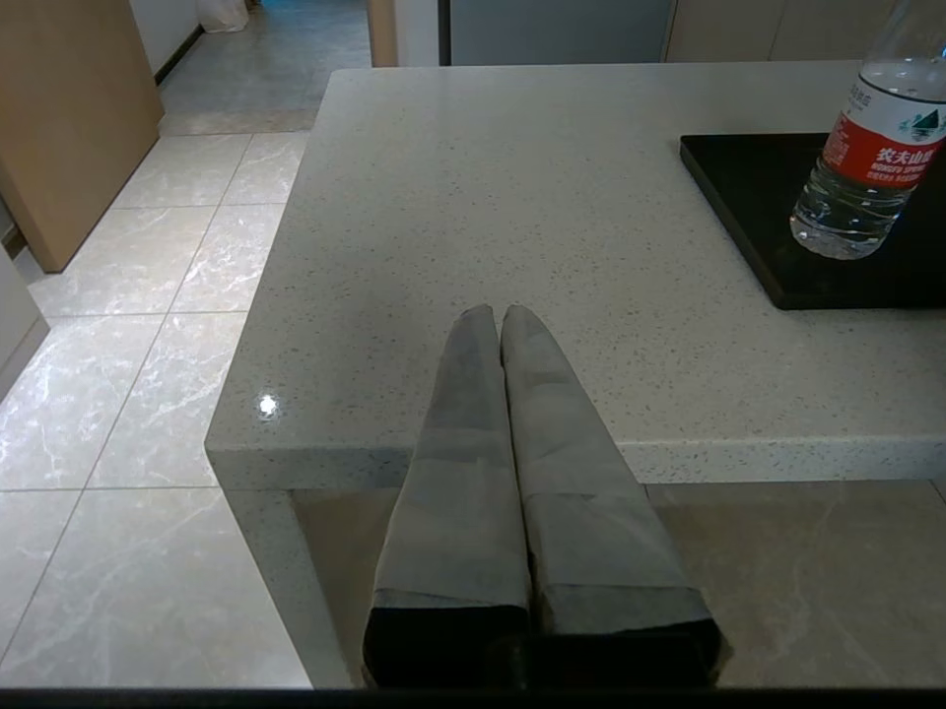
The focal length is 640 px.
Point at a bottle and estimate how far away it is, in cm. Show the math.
Position in the image: (930, 57)
Edges: (850, 92), (940, 142)
Size in the image = sqrt((940 - 850)^2 + (142 - 92)^2) = 103 px
Real size: about 6.5 cm
Depth = focal length * real size / size in the image = 640 * 6.5 / 103 = 40.4 cm
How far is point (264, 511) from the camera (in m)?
0.403
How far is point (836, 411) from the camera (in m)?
0.385
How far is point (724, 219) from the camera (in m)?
0.527
